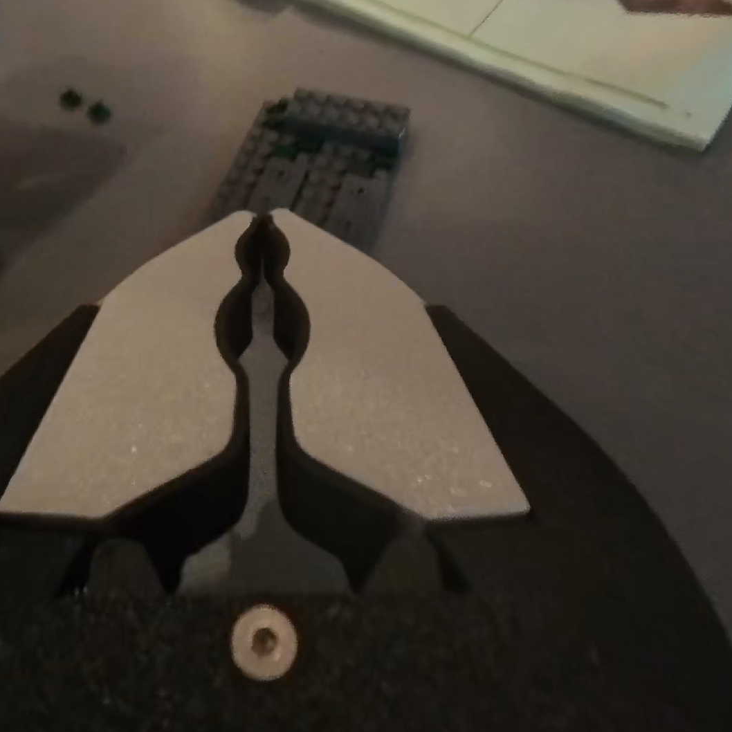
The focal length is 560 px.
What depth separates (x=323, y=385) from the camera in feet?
0.272

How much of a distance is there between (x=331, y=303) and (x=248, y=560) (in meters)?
0.103

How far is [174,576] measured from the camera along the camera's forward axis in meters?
0.164

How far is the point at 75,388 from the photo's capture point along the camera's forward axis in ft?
0.248

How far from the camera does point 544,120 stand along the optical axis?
221 millimetres

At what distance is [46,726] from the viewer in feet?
0.155

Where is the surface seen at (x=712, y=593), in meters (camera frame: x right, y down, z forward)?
(0.083, 0.053, 0.172)

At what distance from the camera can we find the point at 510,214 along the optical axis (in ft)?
0.682

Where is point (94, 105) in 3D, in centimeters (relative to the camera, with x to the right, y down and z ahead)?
(-12.5, -11.9, 22.2)

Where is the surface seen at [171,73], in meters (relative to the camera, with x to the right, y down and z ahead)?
(-0.092, -0.139, 0.233)

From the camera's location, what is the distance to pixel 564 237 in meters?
0.205

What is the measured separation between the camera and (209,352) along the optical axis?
0.277 feet

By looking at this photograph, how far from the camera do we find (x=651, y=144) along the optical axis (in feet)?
0.711
